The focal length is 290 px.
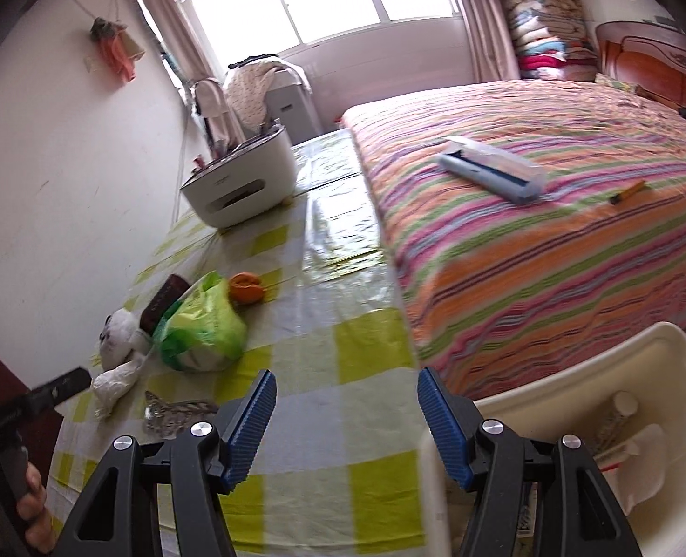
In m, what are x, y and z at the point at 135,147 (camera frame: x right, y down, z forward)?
(-0.843, -0.552, 0.851)

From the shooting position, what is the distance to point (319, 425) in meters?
0.166

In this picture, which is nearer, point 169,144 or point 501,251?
point 501,251

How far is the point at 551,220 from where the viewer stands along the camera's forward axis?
0.227m

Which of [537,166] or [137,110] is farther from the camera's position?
[137,110]

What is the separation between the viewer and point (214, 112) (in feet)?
4.315

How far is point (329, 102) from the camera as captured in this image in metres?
2.227

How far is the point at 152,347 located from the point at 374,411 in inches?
11.35

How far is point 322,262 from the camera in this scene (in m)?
0.304

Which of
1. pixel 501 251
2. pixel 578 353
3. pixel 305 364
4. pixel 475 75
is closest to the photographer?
pixel 305 364

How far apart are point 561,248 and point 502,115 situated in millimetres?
505

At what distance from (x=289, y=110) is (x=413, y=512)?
7.177 feet

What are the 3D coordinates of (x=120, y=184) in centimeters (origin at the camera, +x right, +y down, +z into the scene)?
(-80.3, -36.0, 76.8)

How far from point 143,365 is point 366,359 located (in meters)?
0.289

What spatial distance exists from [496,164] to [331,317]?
26.1 centimetres

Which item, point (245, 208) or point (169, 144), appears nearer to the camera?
point (245, 208)

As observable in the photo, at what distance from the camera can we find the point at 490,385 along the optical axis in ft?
0.978

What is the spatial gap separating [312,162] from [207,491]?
0.677m

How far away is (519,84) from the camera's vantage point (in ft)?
3.137

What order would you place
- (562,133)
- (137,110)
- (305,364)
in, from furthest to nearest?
(137,110) > (562,133) > (305,364)

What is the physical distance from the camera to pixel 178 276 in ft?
1.102

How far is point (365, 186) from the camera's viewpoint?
1.400 ft

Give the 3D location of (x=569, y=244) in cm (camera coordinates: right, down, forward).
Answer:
(21.5, -3.7, 20.9)
